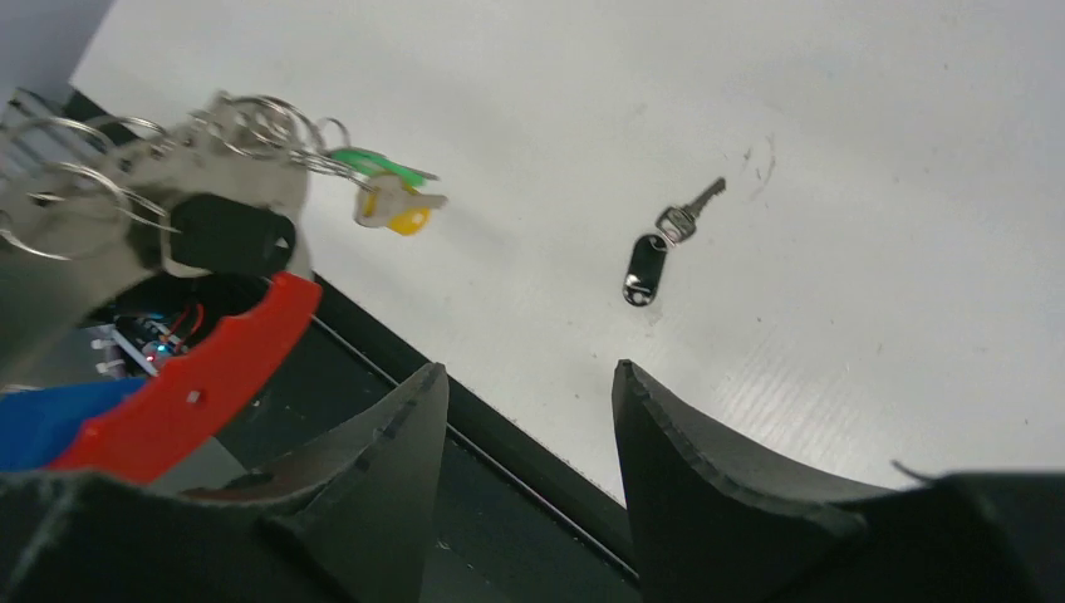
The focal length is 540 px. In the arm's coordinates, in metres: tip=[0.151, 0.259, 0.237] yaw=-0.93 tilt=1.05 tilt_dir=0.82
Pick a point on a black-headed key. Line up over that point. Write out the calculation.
Black-headed key: at (234, 239)
Going straight down, the gripper lands at: (629, 376)
Gap right in the picture ≈ -0.101 m
Gap up in the picture ≈ 0.044 m
Picture right, in the arm's axes = (cos(yaw), sin(yaw)) = (cos(-0.93), sin(-0.93)) = (0.598, -0.802)
Picture up, in the arm's axes = (-sin(yaw), cos(yaw)) = (0.802, 0.598)
Move = gap right · picture right + gap up · picture up = -0.101 · (0.598, -0.802) + 0.044 · (0.802, 0.598) = (-0.025, 0.107) m
Goal = tip + move = (0.151, 0.259) + (-0.025, 0.107) = (0.126, 0.366) m
Length of the move = √((-0.025)² + 0.107²) = 0.110 m
Already lined up (within 0.02 m)? 0.110 ≥ 0.02, so no
